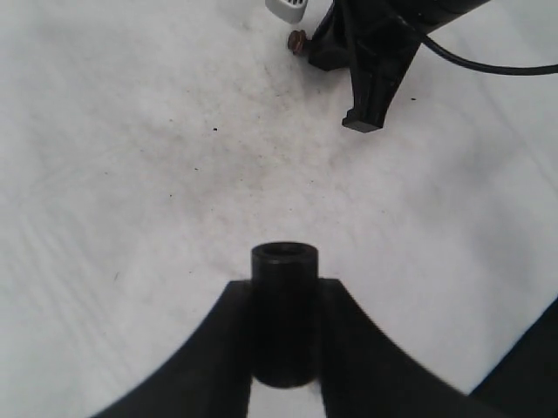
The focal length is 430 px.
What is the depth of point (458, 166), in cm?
37.9
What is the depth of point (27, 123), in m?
0.283
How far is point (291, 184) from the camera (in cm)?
33.0
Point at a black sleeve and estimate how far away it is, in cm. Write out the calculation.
Pixel: (285, 323)
Opposite edges: (285, 242), (285, 387)
Size in the image = 387 - 242 = 145 px
Physical size ~ 3.7 cm
Depth = focal length * physical size / size in the image = 430 * 3.7 / 145 = 11.0 cm
